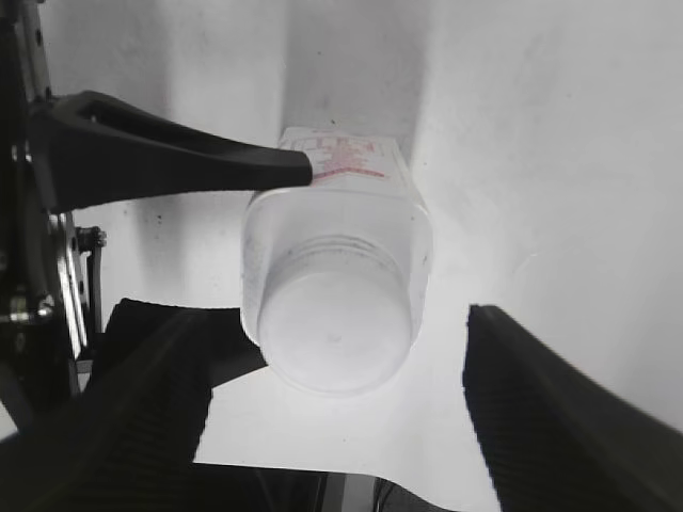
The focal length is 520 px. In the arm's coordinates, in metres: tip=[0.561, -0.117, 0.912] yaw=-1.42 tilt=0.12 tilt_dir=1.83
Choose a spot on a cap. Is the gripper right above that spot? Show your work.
Cap: pixel (332, 324)
Spot straight below the gripper: (341, 328)
Offset right in the picture: about -0.002 m
Offset up in the picture: about 0.000 m
Picture right, in the arm's axes = (cos(yaw), sin(yaw)) = (cos(-1.42), sin(-1.42)) = (0.150, -0.989)
Picture up, in the arm's axes = (-sin(yaw), cos(yaw)) = (0.989, 0.150)
Move = offset right * picture right + offset up * picture up = -0.002 * (0.150, -0.989) + 0.000 * (0.989, 0.150) = (0.000, 0.002) m
New position = tip + move = (0.561, -0.117) + (0.000, 0.002) = (0.561, -0.115) m
Length of the move = sqrt(0.000^2 + 0.002^2) = 0.002 m
Lined up (within 0.02 m)? 0.002 < 0.02, so yes
